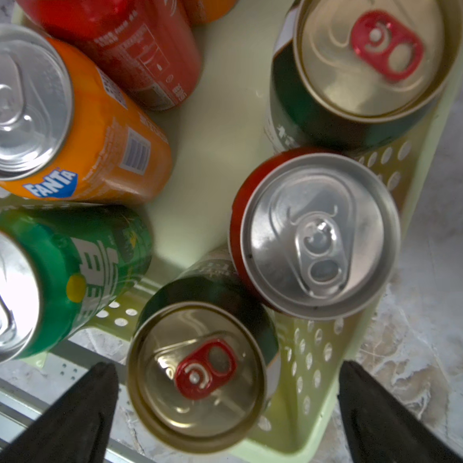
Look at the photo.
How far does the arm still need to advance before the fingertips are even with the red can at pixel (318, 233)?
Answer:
Around 0.8 inches to go.
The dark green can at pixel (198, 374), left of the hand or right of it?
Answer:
Left, no doubt.
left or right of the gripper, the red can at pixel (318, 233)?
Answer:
Pretty sure it's right.
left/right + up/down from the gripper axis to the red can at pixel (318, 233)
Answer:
Move 1.2 inches right and 1.7 inches up.
